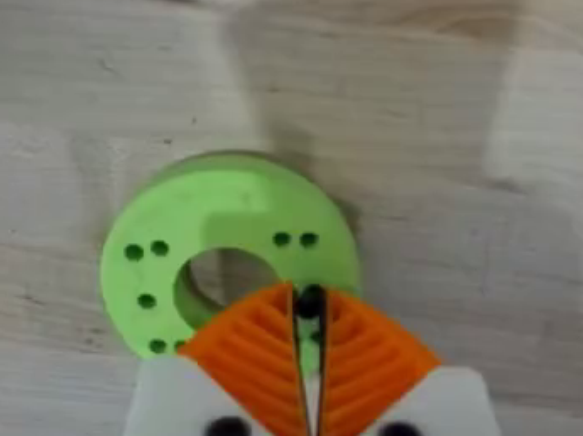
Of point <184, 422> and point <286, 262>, point <184, 422> is higher.
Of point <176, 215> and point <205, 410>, point <205, 410> is higher.
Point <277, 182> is 18 mm above the tabletop.
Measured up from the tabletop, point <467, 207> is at 0 mm.
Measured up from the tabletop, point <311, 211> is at 18 mm.
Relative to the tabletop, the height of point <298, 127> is 0 mm.
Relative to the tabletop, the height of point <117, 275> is 19 mm.
